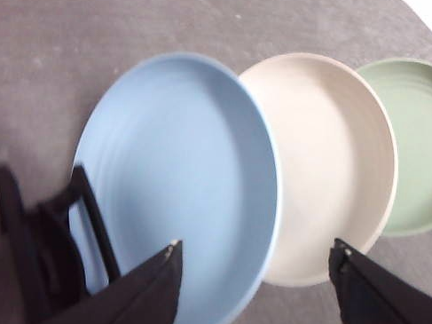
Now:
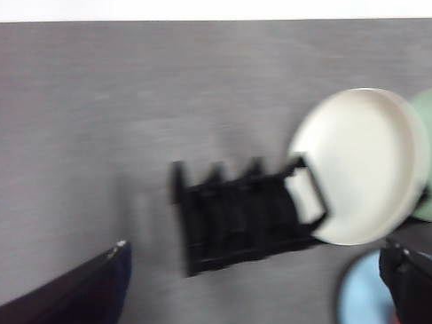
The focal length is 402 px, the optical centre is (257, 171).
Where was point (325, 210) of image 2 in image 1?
hidden
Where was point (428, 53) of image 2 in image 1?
[335, 24]
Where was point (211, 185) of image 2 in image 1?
[65, 199]
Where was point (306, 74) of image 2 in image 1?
[201, 34]
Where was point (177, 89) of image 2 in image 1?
[6, 40]
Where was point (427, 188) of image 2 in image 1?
hidden
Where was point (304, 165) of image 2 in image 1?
hidden
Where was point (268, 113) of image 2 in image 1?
hidden
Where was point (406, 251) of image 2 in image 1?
on the gripper
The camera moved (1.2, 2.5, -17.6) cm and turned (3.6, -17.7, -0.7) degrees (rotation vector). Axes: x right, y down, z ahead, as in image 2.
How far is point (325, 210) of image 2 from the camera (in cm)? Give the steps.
In image 1: hidden, so can't triangulate
Depth by eye ≈ 49.8 cm
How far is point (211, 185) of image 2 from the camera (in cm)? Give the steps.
In image 1: (65, 199)
Lens distortion: small
With the camera's turn undone = (65, 199) rotated by (-3.6, 17.7, 0.7) degrees = (201, 220)
Disparity in y = 220 - 185 = 35 px
Pixels from centre = 220 - 171 = 49 px
Depth = (focal length × move down - pixels from centre × move ahead) / disparity = (402 × 2.5 - 49 × (-17.6)) / 35 = (1005 - (-862.4)) / 35 = 1867.4 / 35 = 53.4 cm
